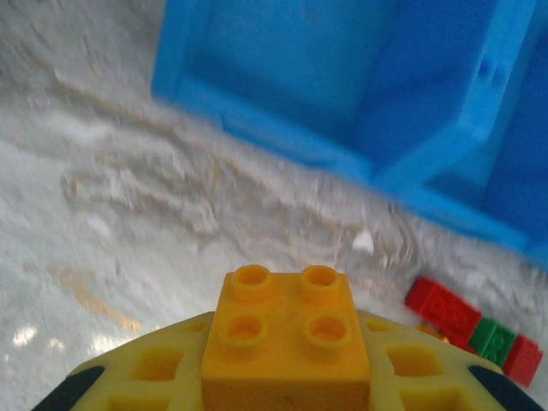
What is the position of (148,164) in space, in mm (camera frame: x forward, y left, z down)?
(227, 88, -28)

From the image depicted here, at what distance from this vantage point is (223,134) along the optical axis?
0.789 ft

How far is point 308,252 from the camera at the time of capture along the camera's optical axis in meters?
0.268

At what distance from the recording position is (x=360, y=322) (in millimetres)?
78

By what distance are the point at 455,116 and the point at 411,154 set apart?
31 mm

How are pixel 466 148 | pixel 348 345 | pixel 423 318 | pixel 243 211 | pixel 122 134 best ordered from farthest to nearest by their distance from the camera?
pixel 423 318 > pixel 243 211 > pixel 122 134 > pixel 466 148 > pixel 348 345

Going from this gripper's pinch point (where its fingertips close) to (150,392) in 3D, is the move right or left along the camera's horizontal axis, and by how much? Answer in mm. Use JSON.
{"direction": "left", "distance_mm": 23}

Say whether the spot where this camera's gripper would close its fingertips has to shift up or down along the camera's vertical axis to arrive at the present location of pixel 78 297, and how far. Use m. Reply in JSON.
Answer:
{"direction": "down", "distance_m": 0.026}

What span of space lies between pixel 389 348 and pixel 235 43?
22.6 centimetres

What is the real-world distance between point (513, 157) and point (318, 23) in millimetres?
222

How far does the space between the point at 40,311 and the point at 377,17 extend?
1.061ft

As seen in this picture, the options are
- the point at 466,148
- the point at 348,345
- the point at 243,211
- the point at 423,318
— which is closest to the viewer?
the point at 348,345

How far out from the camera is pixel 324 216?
0.884ft

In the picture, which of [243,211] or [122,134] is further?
[243,211]

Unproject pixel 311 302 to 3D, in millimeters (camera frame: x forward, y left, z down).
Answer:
(74, -7, 21)

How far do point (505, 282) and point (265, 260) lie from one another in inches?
10.00

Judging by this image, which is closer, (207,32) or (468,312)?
(207,32)

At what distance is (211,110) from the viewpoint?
184mm

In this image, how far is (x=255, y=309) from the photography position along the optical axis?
72mm

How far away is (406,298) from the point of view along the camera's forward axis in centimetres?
30.0

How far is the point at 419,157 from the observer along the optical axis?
0.190 metres

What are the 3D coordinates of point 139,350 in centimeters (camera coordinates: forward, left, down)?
(6.8, 2.8, 2.9)

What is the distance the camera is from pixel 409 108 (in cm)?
20.6

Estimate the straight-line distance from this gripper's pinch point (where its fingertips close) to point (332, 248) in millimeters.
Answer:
187

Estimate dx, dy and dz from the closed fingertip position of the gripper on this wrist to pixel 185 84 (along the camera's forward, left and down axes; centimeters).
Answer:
(8.4, 5.0, -10.0)

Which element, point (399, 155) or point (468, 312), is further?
point (468, 312)
